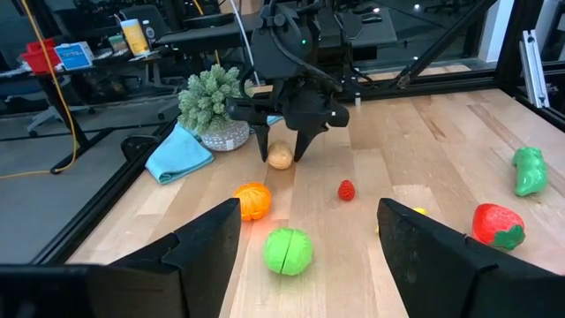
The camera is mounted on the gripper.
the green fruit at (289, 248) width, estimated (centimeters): 5
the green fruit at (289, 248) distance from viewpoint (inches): 11
